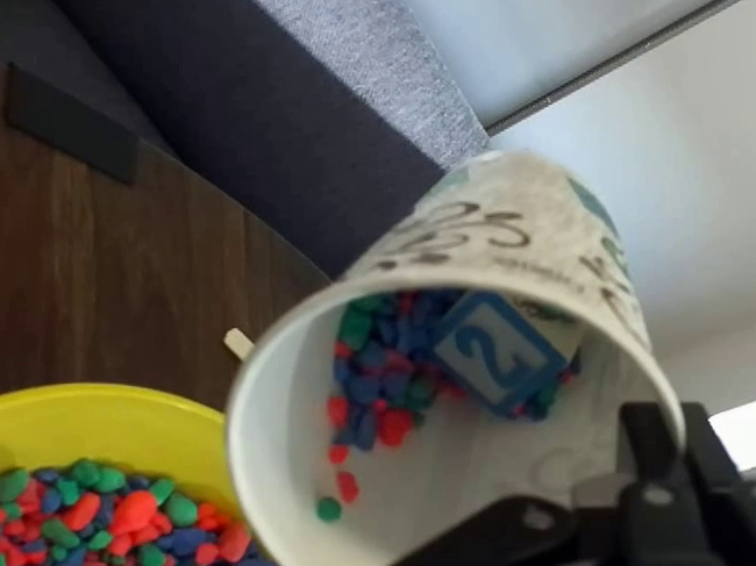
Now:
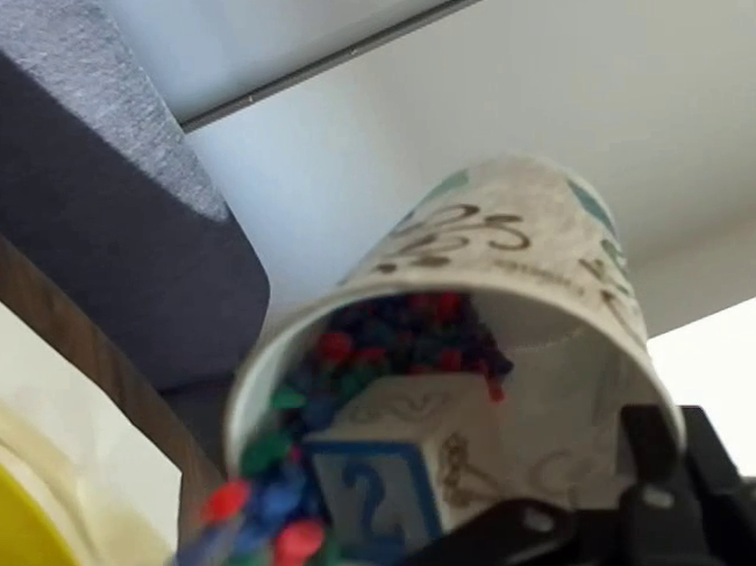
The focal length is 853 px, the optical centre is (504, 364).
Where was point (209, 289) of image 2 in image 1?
hidden
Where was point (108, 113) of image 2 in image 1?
[425, 126]
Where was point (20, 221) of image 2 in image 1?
[354, 226]
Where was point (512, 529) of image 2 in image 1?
on the gripper
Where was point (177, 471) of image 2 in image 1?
hidden
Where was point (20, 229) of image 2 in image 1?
[354, 233]
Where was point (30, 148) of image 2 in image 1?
[362, 162]
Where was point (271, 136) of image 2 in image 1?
[568, 132]
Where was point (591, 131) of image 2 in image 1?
out of view
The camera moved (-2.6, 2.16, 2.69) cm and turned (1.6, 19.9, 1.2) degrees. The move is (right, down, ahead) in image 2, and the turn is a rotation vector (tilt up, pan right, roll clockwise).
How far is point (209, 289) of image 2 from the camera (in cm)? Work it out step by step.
Match in image 1: hidden, so can't triangulate
Depth ≈ 133.2 cm
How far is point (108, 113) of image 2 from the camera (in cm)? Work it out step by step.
Match in image 1: (425, 126)
Lens distortion: small
Without the rotation = (425, 126) rotated by (-1.6, -19.9, -1.2) degrees = (99, 134)
Shift in y = 134 - 113 = 21 px
Pixels from centre = 134 - 364 = -230 px
Depth = (focal length * move down - pixels from centre * move ahead) / shift = (853 * 2.16 - (-230) * 2.69) / 21 = (1842.48 - (-618.7)) / 21 = 2461.18 / 21 = 117.2 cm
